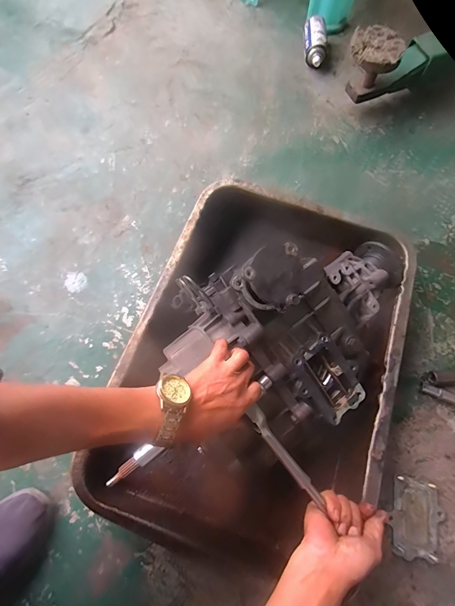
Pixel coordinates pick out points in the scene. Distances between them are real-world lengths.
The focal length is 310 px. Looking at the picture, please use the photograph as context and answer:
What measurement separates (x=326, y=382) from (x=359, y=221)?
332 millimetres

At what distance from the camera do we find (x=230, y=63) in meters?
0.896

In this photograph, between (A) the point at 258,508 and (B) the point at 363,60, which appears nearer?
(A) the point at 258,508

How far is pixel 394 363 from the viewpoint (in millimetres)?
519

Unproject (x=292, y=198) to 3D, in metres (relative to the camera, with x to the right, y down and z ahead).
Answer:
(0.130, -0.208, 0.621)

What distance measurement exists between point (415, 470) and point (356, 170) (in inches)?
26.66

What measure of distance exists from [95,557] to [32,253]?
1.950ft

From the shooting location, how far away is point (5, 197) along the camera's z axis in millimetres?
718

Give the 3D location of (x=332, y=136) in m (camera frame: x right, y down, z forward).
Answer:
(0.273, -0.431, 0.805)

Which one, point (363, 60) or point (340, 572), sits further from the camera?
point (363, 60)

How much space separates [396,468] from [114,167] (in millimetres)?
883

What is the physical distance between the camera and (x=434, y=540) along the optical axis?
518 millimetres

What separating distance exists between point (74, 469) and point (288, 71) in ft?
3.516

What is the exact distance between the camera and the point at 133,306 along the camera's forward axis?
0.653 meters

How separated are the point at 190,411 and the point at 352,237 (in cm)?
47.2

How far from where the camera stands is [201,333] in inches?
17.16

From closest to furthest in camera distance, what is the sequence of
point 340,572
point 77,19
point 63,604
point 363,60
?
point 340,572 → point 63,604 → point 363,60 → point 77,19

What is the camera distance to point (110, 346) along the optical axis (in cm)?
62.1

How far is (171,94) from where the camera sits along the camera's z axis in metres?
0.851

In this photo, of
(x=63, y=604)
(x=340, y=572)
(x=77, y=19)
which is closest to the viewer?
(x=340, y=572)

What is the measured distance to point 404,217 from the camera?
28.91 inches

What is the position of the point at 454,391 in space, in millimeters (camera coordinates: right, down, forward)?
(447, 174, 611)

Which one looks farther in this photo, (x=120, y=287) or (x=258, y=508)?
(x=120, y=287)
